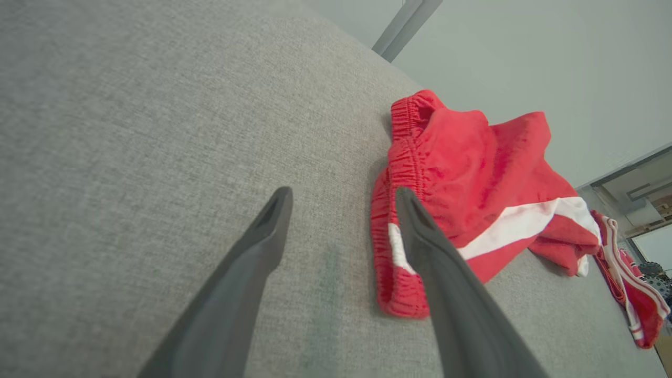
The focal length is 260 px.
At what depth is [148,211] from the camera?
0.098 metres

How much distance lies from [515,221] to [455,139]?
0.094 meters

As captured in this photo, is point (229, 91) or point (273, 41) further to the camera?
point (273, 41)

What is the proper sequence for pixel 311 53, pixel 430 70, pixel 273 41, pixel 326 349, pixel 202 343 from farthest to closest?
pixel 430 70 > pixel 311 53 > pixel 273 41 > pixel 326 349 > pixel 202 343

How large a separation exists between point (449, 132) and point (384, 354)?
145 millimetres

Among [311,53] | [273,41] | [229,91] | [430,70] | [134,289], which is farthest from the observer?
[430,70]

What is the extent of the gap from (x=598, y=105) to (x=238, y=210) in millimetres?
1063

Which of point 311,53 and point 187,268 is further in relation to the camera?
point 311,53

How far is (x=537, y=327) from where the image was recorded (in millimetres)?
194

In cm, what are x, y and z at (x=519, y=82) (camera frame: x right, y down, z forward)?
(51.1, -27.6, 69.8)

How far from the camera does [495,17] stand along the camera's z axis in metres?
0.582

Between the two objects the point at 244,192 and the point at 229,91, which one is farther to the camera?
the point at 229,91

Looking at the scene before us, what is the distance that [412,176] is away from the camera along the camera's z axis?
0.144 m

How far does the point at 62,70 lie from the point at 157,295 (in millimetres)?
106

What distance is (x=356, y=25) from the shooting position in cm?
60.1

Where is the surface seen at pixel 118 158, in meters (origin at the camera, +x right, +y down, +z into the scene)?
(-0.087, -0.009, 0.100)

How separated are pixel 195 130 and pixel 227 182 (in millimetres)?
31

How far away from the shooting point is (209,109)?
134 mm

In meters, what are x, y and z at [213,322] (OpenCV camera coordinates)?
(-0.028, 0.033, 0.059)

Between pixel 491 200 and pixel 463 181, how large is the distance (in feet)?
0.094

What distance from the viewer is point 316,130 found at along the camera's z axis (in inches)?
6.67

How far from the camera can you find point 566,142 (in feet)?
2.756

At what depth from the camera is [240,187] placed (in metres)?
0.122
